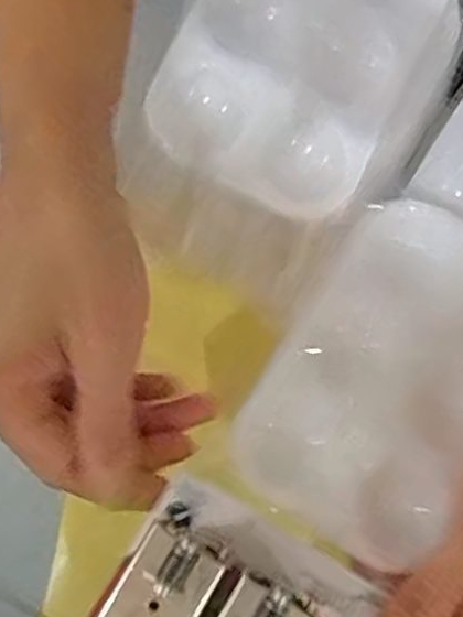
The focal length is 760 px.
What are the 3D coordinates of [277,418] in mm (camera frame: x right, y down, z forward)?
(17, 39, 269)

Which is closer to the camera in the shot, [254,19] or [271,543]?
[271,543]

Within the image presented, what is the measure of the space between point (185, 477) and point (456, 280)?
12.2cm

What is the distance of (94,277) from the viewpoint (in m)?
0.24

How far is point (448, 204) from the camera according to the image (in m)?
0.31

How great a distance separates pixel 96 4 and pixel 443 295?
169 millimetres

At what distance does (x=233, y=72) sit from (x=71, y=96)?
61 millimetres

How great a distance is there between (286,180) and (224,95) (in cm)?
4.0

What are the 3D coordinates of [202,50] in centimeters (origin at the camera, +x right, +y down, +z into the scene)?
(-1.0, -9.7, 29.1)

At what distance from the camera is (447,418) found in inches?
10.39

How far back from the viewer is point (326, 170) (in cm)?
28.3

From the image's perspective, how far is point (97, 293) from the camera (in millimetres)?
243

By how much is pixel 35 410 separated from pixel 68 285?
0.04 metres

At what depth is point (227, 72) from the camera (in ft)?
0.95

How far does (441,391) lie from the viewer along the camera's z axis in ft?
0.88

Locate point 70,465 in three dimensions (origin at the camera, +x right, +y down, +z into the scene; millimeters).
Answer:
(-53, 53, 260)

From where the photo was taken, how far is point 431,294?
10.94 inches

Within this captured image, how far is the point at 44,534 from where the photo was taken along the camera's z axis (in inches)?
13.27

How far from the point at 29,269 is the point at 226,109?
99mm
